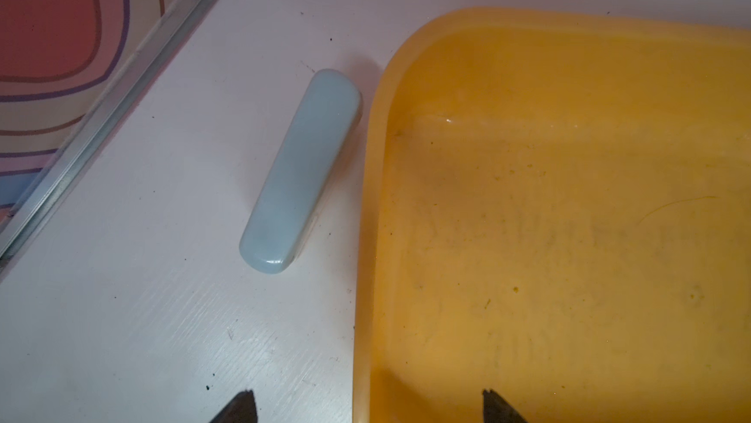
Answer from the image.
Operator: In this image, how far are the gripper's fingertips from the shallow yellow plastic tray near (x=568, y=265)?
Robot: 18.2 cm
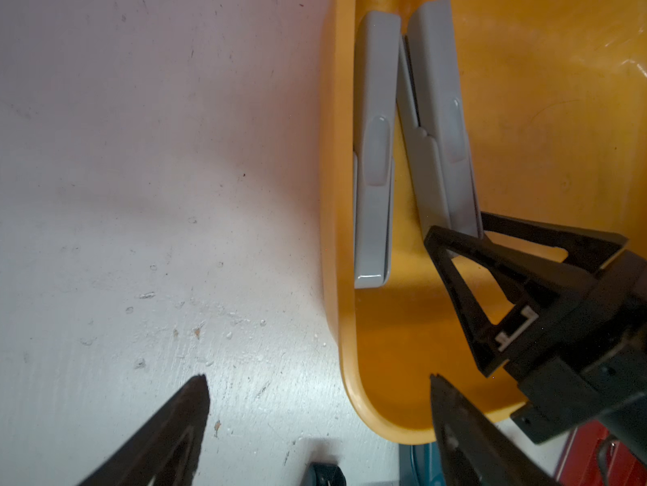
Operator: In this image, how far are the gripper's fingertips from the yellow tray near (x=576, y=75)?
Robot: 32.0 cm
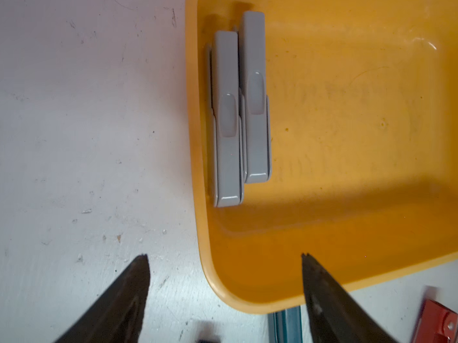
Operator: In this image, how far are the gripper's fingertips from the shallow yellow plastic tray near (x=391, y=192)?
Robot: 27.8 cm
